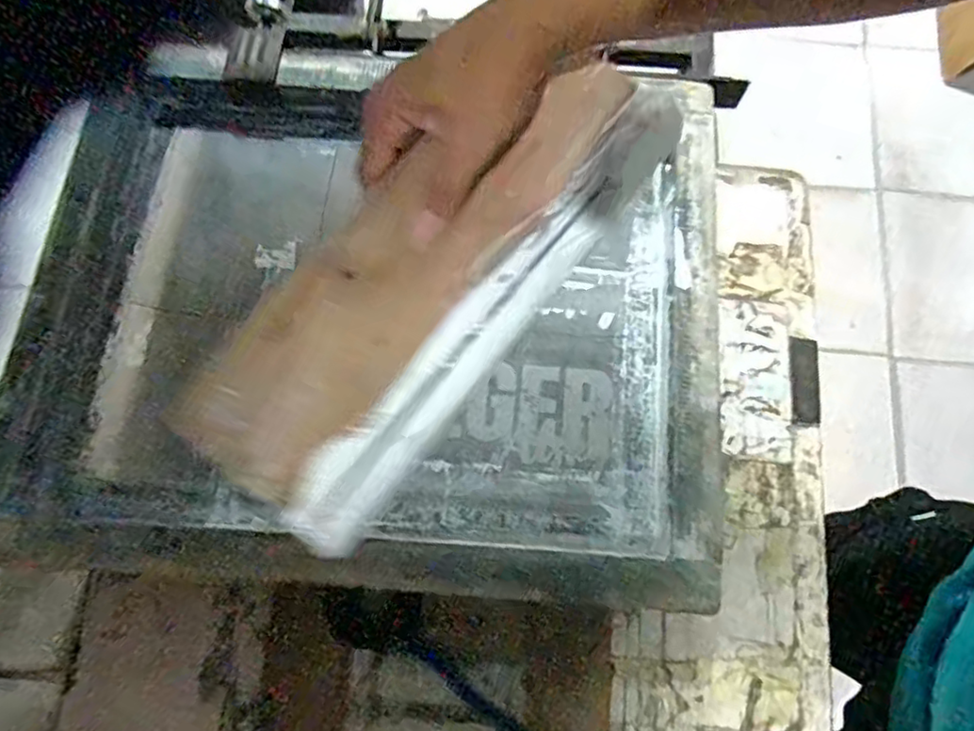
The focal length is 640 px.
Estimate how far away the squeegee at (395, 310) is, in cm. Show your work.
Edge pixels: (597, 65), (251, 496)
Real size ~ 30.7 cm
Size in the image = sqrt((597 - 251)**2 + (496 - 65)**2) = 553 px
Depth = focal length * real size / size in the image = 640 * 30.7 / 553 = 35.5 cm
